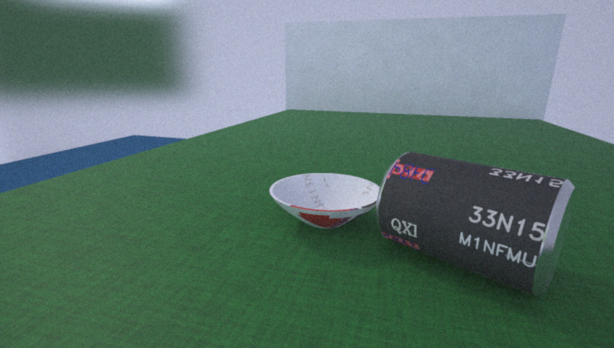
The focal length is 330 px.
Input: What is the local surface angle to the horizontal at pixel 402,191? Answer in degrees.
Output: 63
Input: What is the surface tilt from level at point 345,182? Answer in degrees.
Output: 50
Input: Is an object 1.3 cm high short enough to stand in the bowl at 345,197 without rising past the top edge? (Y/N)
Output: Y
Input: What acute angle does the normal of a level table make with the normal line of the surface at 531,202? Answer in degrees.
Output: 42
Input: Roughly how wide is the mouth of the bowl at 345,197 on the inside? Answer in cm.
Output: 9.9
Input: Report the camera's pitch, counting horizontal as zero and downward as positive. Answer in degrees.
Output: 17
